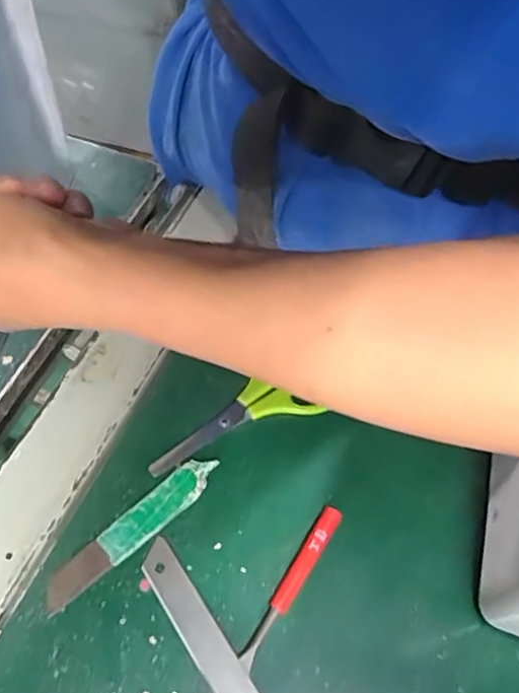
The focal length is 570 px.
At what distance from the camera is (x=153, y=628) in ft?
0.940

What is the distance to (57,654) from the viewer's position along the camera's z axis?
276 mm

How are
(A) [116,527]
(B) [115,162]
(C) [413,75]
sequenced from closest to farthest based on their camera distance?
(C) [413,75] → (A) [116,527] → (B) [115,162]

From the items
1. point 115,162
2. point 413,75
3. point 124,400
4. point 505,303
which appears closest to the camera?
point 505,303

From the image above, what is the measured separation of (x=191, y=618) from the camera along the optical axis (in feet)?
0.950

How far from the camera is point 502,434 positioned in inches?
6.26

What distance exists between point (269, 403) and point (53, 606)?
0.162 metres

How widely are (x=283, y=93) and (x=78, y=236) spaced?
16.8 centimetres

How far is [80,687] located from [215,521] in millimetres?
102

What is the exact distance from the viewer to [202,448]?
33.5 centimetres

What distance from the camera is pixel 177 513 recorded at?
0.314 m

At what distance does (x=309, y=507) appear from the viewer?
0.326 meters

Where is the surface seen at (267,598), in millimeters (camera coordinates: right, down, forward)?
(3, 129, 299)

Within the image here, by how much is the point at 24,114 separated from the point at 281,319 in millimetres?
293

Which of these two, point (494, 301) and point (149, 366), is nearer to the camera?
point (494, 301)

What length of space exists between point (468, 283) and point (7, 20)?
320 mm

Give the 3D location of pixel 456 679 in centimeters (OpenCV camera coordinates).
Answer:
(9.4, 16.1, 29.3)

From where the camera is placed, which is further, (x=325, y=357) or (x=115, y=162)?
(x=115, y=162)

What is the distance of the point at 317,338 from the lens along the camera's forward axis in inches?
6.33

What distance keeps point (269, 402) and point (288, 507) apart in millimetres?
63

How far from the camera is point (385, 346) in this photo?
0.516 ft

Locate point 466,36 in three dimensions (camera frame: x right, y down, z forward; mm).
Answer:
(63, -96, 178)
